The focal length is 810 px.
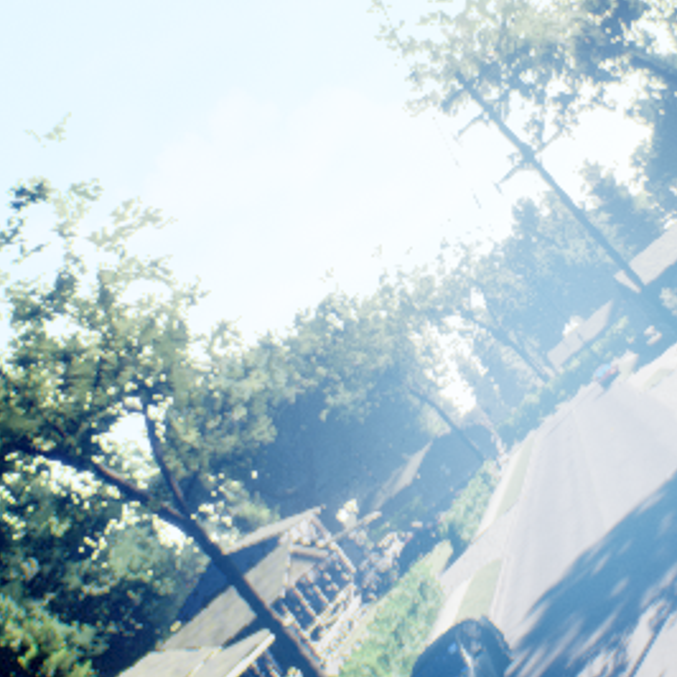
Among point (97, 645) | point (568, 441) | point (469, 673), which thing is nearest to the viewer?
point (469, 673)

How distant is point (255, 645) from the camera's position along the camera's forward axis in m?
42.6

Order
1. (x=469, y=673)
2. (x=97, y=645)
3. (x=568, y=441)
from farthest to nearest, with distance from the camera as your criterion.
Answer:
(x=97, y=645) > (x=568, y=441) > (x=469, y=673)

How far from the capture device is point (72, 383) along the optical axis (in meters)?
31.1

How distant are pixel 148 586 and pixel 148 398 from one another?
4939cm

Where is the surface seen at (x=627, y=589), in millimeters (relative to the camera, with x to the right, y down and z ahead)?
(6369, 5381, 17579)

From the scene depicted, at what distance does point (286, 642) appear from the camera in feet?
105

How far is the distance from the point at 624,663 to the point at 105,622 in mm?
75976

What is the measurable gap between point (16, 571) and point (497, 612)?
64.6 metres

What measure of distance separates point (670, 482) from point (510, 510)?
2251cm

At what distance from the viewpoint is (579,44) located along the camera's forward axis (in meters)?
27.6

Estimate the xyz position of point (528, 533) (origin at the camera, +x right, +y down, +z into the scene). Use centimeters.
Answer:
(803, 785, 3376)

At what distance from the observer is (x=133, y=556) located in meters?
78.8

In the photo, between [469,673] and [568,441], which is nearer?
[469,673]

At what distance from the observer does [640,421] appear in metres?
36.4

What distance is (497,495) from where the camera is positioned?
185ft

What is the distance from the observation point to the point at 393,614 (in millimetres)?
29338

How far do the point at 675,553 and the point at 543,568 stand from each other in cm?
931

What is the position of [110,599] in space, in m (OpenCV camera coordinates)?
(-19.89, 23.54, 85.30)

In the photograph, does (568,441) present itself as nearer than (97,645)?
Yes

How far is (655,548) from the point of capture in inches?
725

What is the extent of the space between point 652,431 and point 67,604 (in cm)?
6358
